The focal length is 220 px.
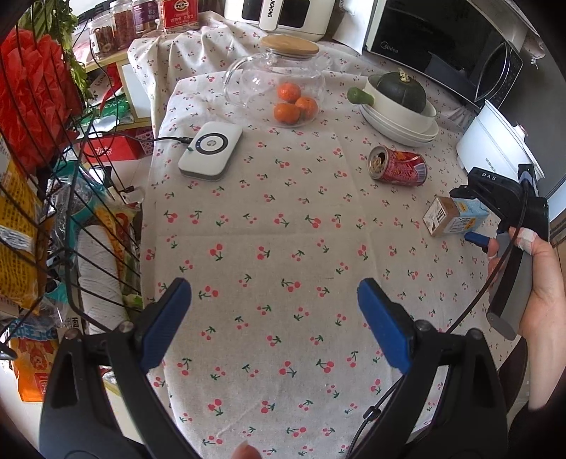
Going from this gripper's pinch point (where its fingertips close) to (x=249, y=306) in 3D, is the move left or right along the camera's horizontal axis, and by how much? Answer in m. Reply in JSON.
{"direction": "left", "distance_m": 0.021}

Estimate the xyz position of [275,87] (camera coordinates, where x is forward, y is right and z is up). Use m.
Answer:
(0.289, 0.002, 0.208)

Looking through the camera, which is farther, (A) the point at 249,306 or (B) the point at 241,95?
(B) the point at 241,95

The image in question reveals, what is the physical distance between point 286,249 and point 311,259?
0.03 m

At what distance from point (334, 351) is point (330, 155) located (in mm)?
247

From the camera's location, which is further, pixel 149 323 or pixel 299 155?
pixel 299 155

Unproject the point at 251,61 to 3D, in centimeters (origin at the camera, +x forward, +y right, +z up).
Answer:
(24.9, -3.1, 23.1)

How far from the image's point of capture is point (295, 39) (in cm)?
23.9

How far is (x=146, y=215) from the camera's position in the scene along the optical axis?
0.773ft

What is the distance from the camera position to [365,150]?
308 millimetres

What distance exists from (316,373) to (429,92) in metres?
0.60

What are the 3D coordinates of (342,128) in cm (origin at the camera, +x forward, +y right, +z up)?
(32.3, 11.3, 15.4)

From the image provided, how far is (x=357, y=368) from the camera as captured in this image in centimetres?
16.4

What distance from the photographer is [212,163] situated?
0.24m

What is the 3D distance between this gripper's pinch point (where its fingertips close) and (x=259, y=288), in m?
0.07

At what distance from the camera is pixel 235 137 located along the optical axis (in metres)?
0.27

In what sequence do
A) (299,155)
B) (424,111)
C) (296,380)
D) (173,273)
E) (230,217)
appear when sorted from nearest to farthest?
1. (296,380)
2. (173,273)
3. (230,217)
4. (299,155)
5. (424,111)

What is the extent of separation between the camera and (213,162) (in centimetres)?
24.1

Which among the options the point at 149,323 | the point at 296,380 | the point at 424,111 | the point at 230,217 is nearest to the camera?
the point at 149,323

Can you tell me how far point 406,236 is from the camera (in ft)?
0.79

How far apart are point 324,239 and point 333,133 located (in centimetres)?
18.4

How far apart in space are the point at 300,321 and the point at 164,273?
0.14 m

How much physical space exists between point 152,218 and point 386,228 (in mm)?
281

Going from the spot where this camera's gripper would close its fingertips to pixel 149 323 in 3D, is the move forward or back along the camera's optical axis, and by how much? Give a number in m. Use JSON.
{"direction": "back", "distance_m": 0.062}

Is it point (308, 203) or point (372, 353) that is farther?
point (308, 203)

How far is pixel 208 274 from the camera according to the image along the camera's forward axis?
194 millimetres

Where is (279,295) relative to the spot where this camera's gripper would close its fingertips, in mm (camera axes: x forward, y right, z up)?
(63, 6, -33)
